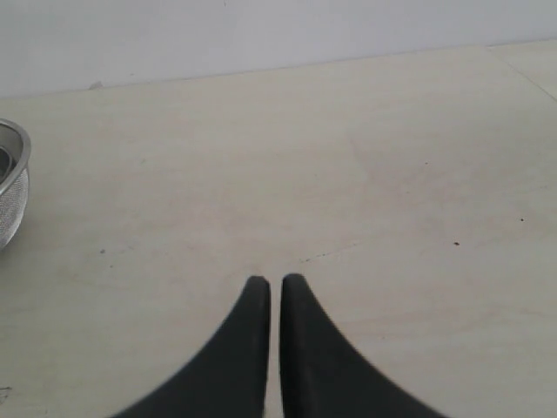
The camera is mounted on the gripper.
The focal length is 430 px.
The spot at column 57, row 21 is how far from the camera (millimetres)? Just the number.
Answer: 598
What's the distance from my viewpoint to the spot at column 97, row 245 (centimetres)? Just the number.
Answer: 37.4
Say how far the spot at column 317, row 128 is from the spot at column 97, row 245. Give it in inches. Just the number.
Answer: 10.8
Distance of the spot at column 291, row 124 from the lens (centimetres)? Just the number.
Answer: 52.6
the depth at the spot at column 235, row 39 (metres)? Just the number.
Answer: 0.638
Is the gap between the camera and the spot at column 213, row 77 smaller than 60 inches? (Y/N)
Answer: Y
